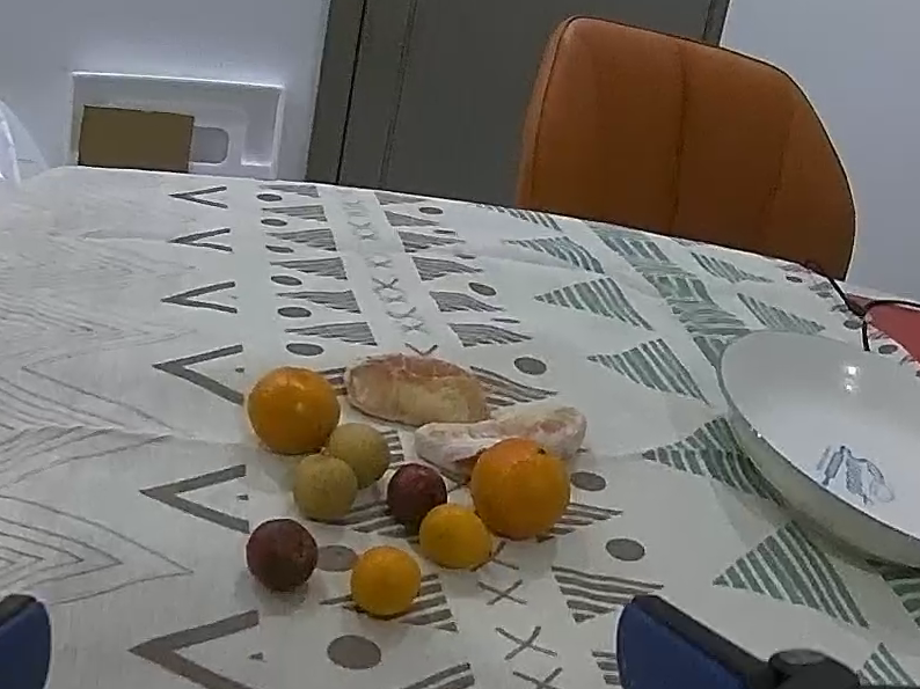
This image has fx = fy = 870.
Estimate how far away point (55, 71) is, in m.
1.69
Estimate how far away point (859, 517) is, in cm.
32.9
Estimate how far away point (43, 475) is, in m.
0.33
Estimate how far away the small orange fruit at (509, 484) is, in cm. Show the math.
Actual size: about 4.1 cm
Edges: (476, 460), (559, 519)
Apparent size = sqrt((559 - 476)^2 + (519 - 460)^2) = 102 px
Depth = focal length * actual size / apparent size = 870 * 4.1 / 102 = 35.0 cm
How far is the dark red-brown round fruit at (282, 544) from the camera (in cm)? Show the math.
Actual size: about 2.5 cm
Edges: (282, 519), (282, 591)
Apparent size = 591 - 519 = 72 px
Depth = focal length * actual size / apparent size = 870 * 2.5 / 72 = 30.2 cm
